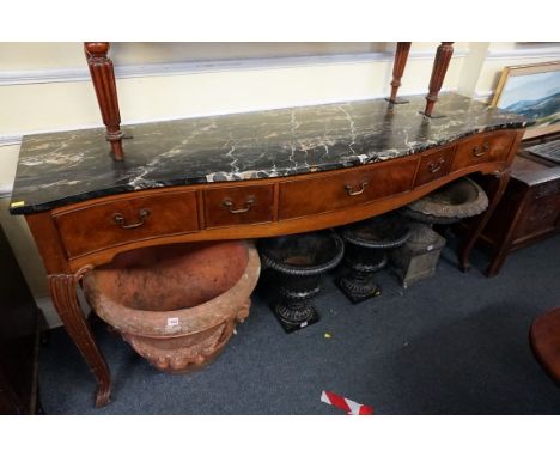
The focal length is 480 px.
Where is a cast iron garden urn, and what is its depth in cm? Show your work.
Location: (424, 232)
Edges: (399, 275), (470, 180)
Size in pixels = sqrt((470 - 399)^2 + (275 - 180)^2) = 119 px
Real size ≈ 58.7 cm
Distance from the camera = focal length * real size / size in pixels = 480 * 58.7 / 119 = 236.8 cm
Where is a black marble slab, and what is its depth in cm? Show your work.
Location: (241, 147)
Edges: (18, 176), (524, 119)
Size in pixels = sqrt((524 - 18)^2 + (176 - 119)^2) = 509 px
Real size ≈ 177.4 cm
Distance from the camera = focal length * real size / size in pixels = 480 * 177.4 / 509 = 167.3 cm
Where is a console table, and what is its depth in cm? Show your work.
Location: (244, 183)
Edges: (29, 223), (524, 126)
Size in pixels = sqrt((524 - 29)^2 + (223 - 126)^2) = 504 px
Real size ≈ 169.1 cm
Distance from the camera = focal length * real size / size in pixels = 480 * 169.1 / 504 = 161.0 cm
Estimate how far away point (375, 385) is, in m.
1.924
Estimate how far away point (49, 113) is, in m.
1.670
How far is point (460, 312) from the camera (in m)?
2.301
